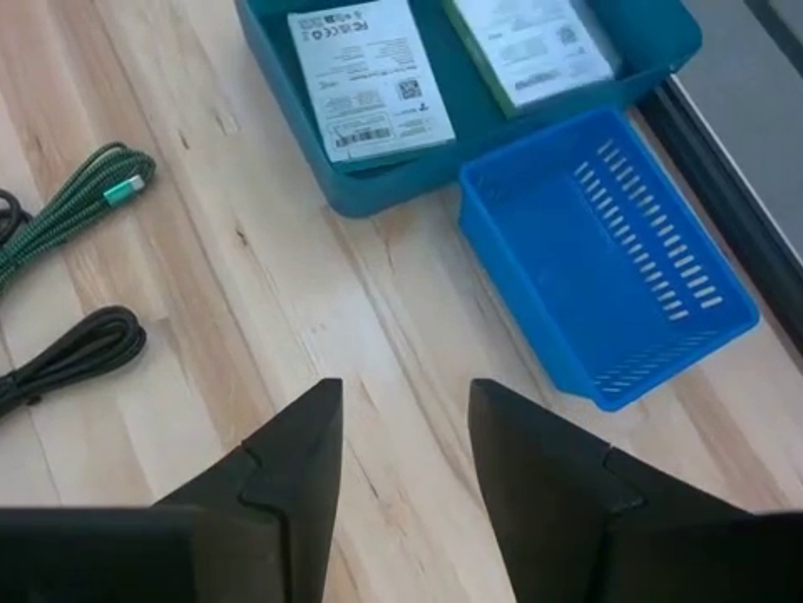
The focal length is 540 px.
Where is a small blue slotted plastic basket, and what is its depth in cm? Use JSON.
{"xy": [628, 300], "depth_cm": 34.8}
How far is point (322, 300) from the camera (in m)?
0.334
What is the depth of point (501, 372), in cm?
33.2
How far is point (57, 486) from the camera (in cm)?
29.0
